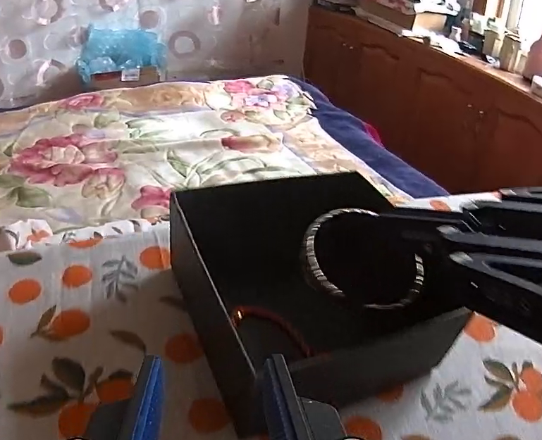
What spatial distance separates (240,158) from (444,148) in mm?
935

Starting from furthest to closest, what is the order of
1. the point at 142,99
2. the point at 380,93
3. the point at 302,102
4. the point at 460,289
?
1. the point at 380,93
2. the point at 302,102
3. the point at 142,99
4. the point at 460,289

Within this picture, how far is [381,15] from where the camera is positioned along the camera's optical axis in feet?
5.66

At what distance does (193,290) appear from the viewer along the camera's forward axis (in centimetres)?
21.9

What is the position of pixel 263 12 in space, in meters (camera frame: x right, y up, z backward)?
(-0.012, 1.037, -1.988)

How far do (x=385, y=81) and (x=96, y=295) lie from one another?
69.92 inches

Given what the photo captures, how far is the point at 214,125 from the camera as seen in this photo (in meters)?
1.17

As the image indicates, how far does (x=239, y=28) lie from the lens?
1985 mm

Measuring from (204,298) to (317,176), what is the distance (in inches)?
4.60

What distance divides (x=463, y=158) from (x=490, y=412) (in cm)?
145.3

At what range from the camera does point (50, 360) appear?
199 millimetres

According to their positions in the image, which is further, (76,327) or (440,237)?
(76,327)

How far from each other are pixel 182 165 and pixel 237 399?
2.729 feet

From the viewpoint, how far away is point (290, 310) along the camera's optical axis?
25.4 centimetres

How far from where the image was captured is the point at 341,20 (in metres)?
1.94

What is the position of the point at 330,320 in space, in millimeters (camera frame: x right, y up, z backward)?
(36, -59, -250)

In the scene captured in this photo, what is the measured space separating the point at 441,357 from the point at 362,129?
1.14m

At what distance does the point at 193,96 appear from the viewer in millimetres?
1291

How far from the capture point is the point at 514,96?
1239mm

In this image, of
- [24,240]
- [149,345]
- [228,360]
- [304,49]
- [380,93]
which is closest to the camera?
[228,360]

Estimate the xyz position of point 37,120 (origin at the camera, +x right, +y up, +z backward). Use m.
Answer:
(-0.657, 0.303, -1.093)

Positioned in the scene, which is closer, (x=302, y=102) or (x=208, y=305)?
(x=208, y=305)

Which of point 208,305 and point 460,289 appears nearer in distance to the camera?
point 460,289
